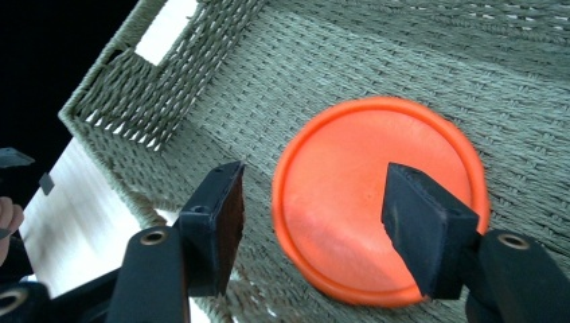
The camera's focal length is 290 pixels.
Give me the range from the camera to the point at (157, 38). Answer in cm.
46
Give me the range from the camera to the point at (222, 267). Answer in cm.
8
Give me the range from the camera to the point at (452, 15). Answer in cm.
23
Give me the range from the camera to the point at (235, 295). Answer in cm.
15
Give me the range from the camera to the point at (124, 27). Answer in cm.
27
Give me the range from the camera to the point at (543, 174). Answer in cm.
18
